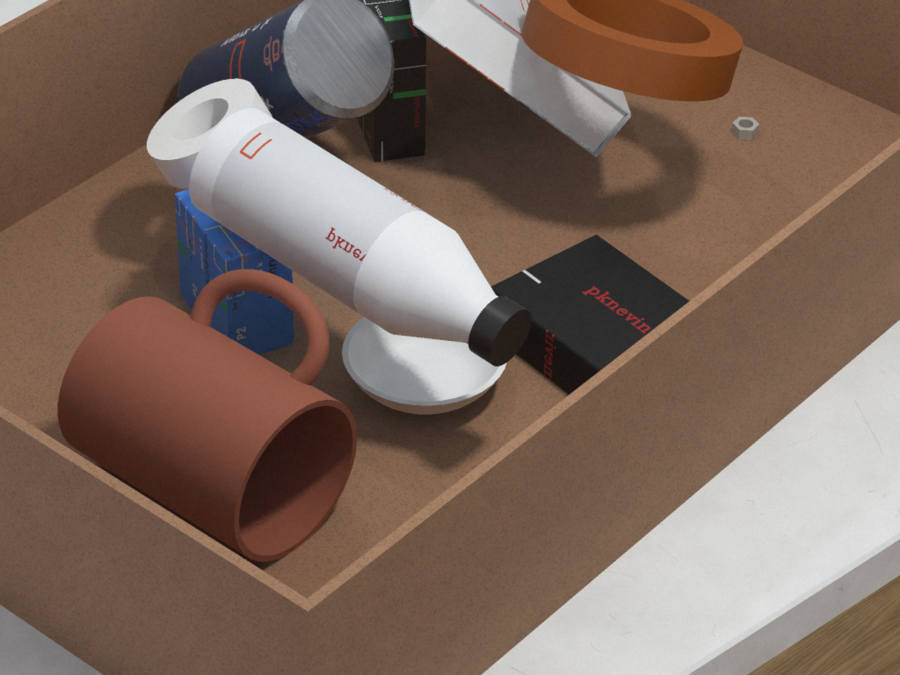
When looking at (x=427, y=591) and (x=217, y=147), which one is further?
(x=217, y=147)

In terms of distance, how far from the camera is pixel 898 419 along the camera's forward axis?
1359 millimetres

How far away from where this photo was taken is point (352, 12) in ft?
4.665

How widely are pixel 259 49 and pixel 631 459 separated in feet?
1.058

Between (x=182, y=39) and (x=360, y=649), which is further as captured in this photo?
(x=182, y=39)

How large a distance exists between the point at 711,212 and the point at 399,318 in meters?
0.270

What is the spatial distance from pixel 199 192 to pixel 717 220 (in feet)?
0.994

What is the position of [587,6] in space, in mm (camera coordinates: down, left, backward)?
(-172, -72, -1444)

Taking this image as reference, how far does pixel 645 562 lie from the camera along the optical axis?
1.278m

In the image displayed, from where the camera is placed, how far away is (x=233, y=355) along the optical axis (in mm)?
1260

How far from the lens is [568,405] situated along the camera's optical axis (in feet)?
3.864

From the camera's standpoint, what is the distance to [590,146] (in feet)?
4.756

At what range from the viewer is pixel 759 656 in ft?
4.137

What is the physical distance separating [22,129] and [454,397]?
276mm

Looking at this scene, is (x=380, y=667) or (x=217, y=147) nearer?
(x=380, y=667)

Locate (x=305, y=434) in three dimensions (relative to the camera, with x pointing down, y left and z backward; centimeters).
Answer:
(4.5, 6.7, -129.4)

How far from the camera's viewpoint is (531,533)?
1.200m
